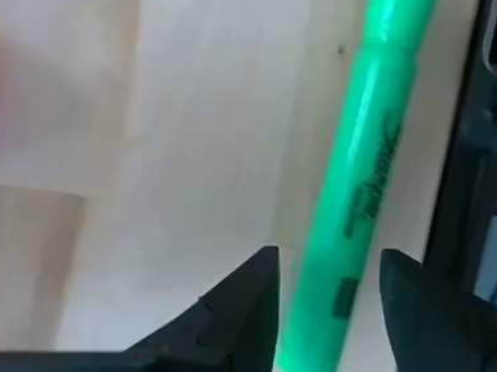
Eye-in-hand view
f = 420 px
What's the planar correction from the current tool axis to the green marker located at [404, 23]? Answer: Right 1.6 centimeters; up 6.1 centimeters
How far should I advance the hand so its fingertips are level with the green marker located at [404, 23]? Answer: 1.8 centimeters
